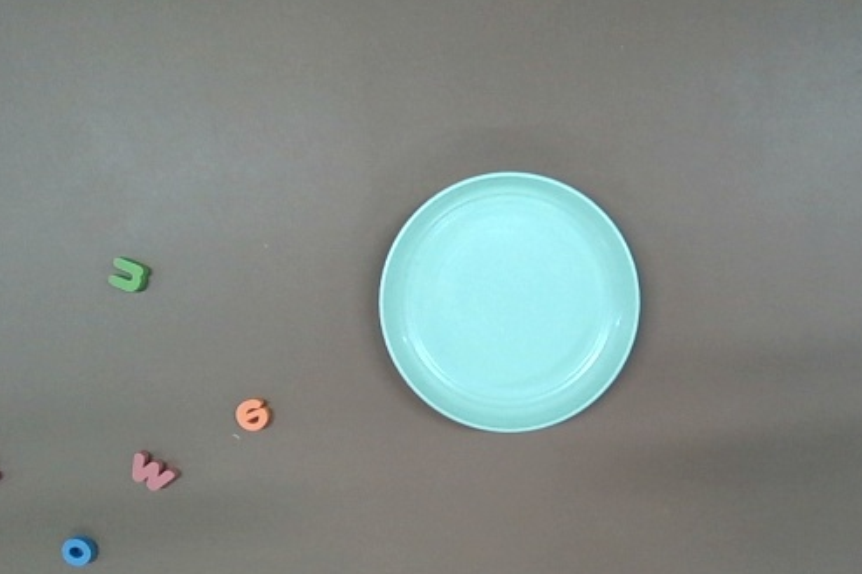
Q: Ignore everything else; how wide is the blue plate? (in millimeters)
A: 197 millimetres
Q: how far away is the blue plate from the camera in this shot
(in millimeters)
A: 534 millimetres
